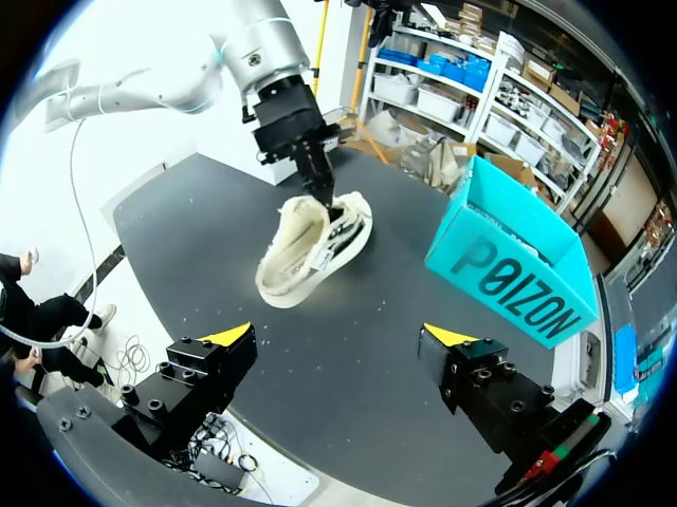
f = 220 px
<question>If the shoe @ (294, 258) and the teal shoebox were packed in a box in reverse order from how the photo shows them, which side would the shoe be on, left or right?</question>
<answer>right</answer>
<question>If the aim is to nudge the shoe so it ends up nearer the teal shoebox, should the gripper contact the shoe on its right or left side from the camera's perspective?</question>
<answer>left</answer>
